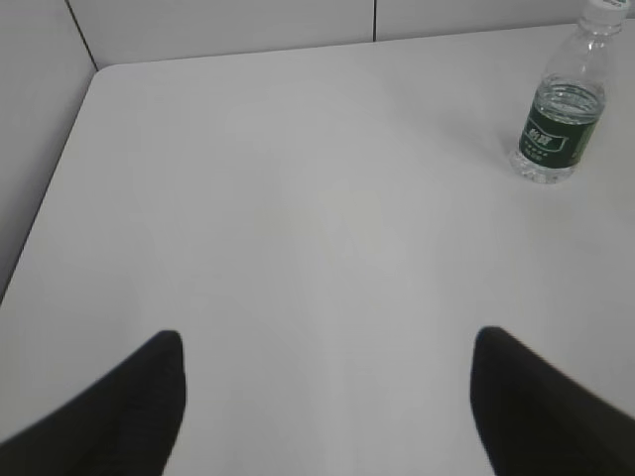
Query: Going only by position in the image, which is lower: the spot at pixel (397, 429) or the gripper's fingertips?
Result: the spot at pixel (397, 429)
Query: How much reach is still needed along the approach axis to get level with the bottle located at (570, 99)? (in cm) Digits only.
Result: 34.4
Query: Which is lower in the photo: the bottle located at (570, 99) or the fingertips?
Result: the fingertips
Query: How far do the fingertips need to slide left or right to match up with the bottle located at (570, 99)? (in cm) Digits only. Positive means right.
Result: 21.7
